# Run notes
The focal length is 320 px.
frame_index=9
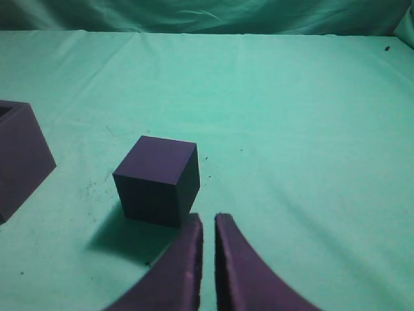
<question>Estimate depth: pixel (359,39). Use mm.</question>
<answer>About 570 millimetres</answer>
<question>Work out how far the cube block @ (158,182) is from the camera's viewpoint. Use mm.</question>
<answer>About 240 millimetres</answer>
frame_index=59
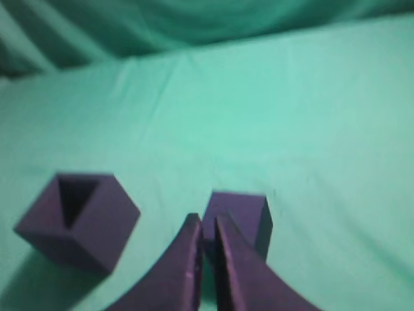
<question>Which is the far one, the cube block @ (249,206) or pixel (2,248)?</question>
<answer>Pixel (2,248)</answer>
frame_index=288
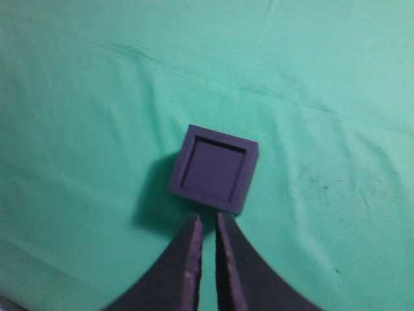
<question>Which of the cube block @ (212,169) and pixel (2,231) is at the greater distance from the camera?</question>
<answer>Pixel (2,231)</answer>
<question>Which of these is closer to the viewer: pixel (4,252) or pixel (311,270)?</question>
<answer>Pixel (311,270)</answer>
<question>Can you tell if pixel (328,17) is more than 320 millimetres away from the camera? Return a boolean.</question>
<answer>True</answer>
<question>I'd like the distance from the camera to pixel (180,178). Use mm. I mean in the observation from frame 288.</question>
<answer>About 342 millimetres</answer>
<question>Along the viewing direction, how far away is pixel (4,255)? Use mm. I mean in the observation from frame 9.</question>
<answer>About 257 millimetres</answer>
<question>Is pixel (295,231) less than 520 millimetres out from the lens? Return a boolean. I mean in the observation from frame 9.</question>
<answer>True</answer>
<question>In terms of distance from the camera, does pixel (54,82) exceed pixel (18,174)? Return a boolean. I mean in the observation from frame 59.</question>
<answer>True</answer>
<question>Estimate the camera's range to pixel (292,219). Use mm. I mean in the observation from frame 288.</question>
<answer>About 387 millimetres</answer>
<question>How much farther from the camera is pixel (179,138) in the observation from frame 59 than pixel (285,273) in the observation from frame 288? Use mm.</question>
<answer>83 millimetres</answer>
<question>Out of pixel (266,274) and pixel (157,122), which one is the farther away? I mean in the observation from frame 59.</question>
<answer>Pixel (157,122)</answer>
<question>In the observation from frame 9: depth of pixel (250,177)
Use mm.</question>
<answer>About 314 millimetres</answer>
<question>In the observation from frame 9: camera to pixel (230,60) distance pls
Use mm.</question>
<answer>About 536 millimetres</answer>
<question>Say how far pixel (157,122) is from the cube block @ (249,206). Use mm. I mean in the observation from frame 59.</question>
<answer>About 266 millimetres</answer>
